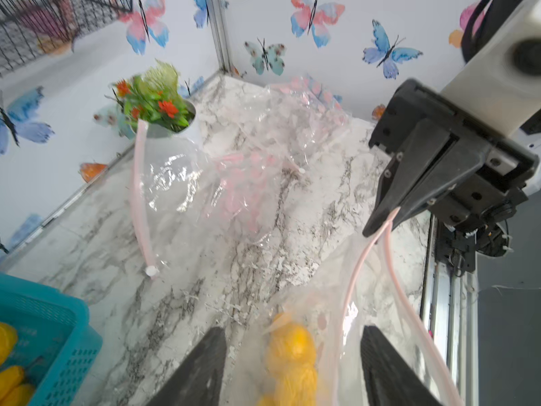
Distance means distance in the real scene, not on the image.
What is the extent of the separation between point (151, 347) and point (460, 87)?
476mm

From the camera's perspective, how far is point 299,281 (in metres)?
0.414

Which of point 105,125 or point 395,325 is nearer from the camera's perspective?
point 395,325

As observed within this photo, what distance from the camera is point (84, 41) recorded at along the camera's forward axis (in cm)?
47.7

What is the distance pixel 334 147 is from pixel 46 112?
602 millimetres

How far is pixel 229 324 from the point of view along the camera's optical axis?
0.381 metres

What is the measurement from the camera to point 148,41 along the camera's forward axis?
57.5 centimetres

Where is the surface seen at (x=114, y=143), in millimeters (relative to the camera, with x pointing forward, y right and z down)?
(596, -379, -136)

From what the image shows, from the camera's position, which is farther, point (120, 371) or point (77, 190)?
point (77, 190)

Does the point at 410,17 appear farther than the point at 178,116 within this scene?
Yes

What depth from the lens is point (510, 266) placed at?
16.14 inches

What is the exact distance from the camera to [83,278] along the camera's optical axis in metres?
0.431

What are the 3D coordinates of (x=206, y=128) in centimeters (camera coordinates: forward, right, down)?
(63.4, -17.0, -18.8)

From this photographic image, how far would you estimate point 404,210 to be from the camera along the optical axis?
0.132 metres

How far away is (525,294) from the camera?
1.254 ft

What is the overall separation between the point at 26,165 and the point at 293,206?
51.4 centimetres

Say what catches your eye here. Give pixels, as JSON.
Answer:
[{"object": "yellow pear", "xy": [291, 351]}]

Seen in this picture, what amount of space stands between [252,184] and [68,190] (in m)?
0.404
